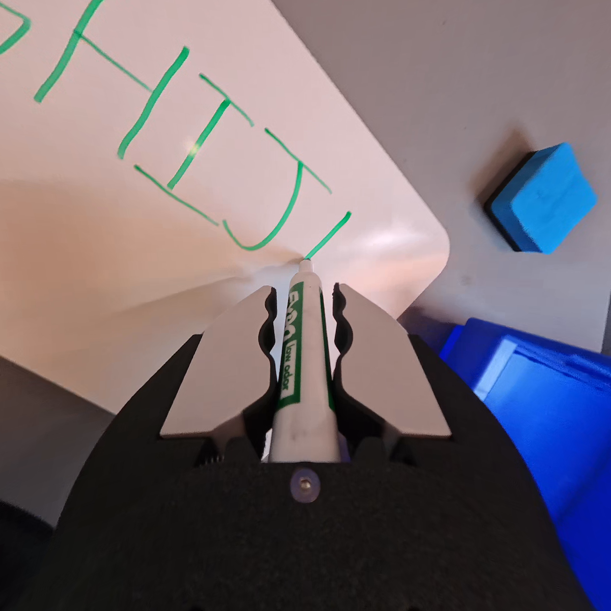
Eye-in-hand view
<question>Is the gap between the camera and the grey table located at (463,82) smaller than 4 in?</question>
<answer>No</answer>
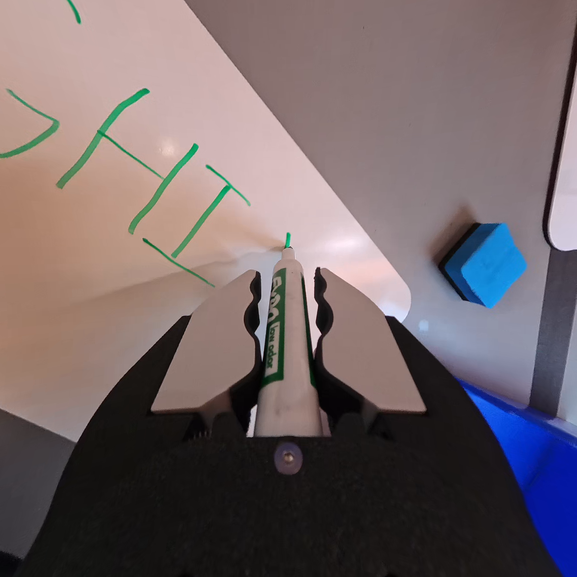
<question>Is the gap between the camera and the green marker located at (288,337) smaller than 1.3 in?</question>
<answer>No</answer>
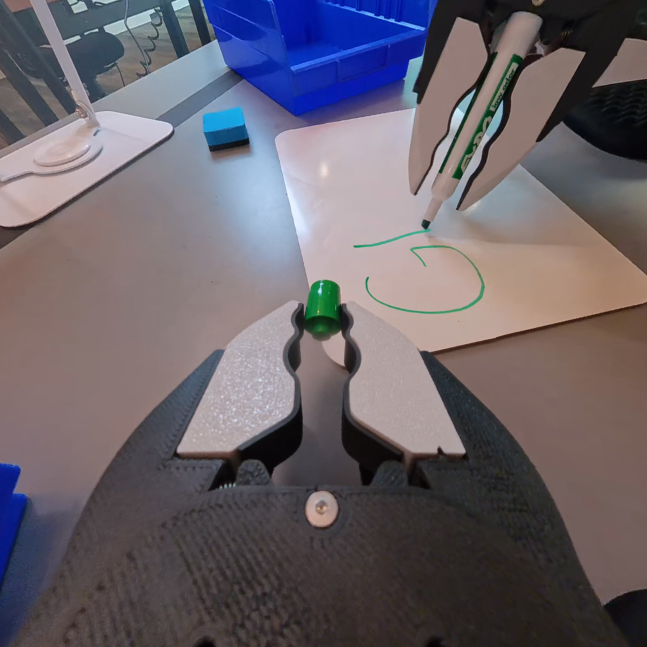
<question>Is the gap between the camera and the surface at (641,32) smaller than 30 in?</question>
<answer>Yes</answer>
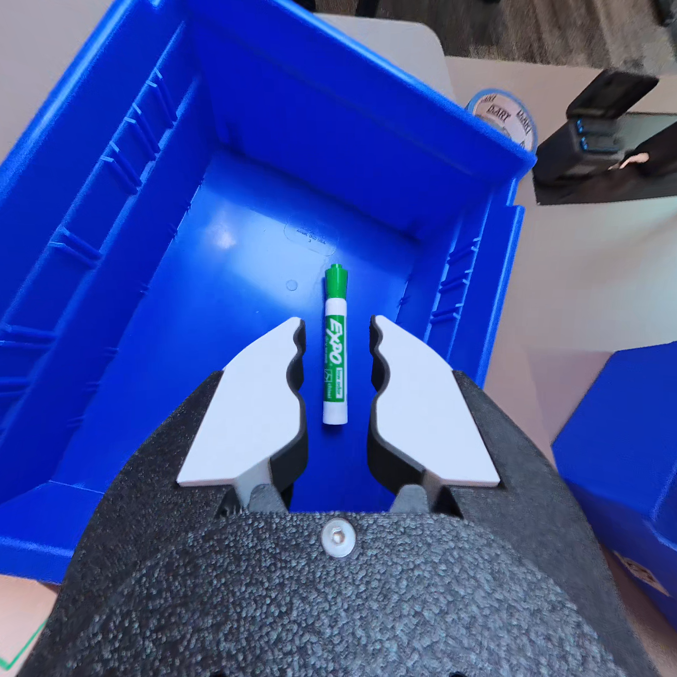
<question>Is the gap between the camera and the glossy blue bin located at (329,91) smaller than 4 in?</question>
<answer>No</answer>
